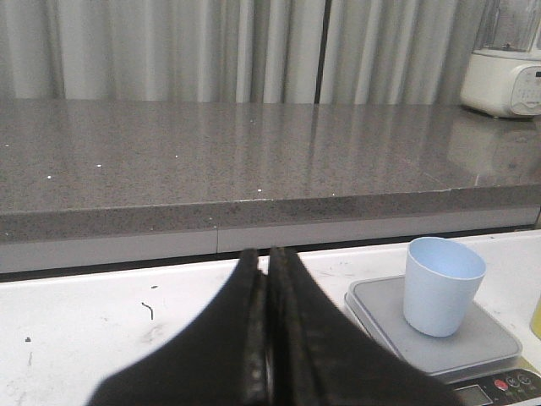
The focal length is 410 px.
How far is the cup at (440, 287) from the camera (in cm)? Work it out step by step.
Actual size ≈ 10.1 cm
Edge pixels: (431, 335), (450, 240)
Size in pixels = √((450 - 431)² + (335 - 240)²) = 97 px
Distance from the camera = focal length × actual size / size in pixels = 410 × 10.1 / 97 = 42.7 cm
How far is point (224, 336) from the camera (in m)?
0.074
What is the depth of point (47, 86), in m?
1.067
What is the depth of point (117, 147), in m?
0.741
